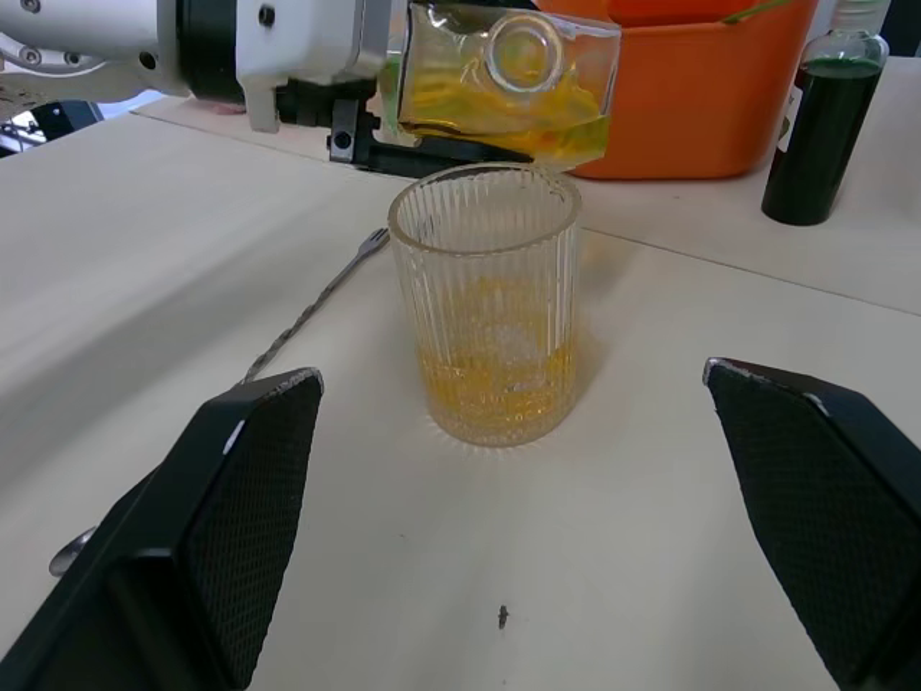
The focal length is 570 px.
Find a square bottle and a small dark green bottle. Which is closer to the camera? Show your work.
Square bottle: pixel (505, 84), depth ≈ 20.7 cm
Small dark green bottle: pixel (822, 137), depth ≈ 30.3 cm
Compare the depths: 20.7 < 30.3
Answer: square bottle
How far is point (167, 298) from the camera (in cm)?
34.0
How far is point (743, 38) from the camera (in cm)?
31.6
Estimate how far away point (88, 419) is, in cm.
26.8
